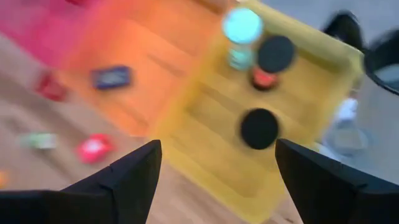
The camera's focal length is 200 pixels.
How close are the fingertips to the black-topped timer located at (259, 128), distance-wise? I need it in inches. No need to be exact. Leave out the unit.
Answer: 5
